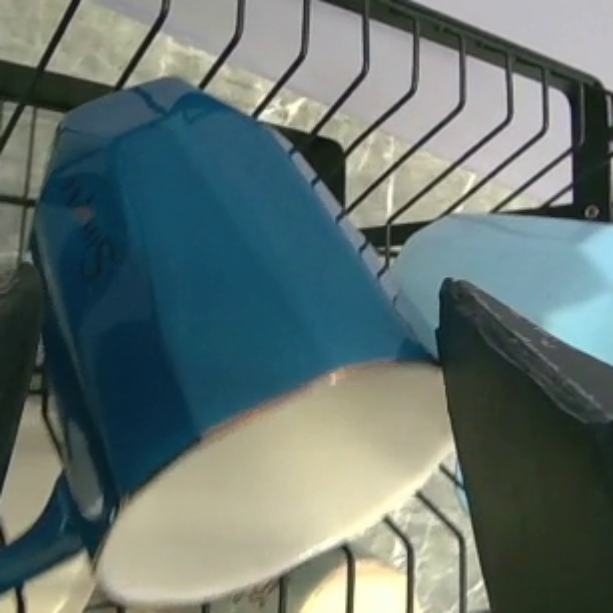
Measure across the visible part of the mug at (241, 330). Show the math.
Actual size ≈ 10.5 cm
Opposite edges: (201, 602), (272, 131)
Size in the image = sqrt((272 - 201)^2 + (602 - 131)^2) = 476 px
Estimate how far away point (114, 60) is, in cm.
46.6
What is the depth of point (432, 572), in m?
0.567
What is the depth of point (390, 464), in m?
0.174
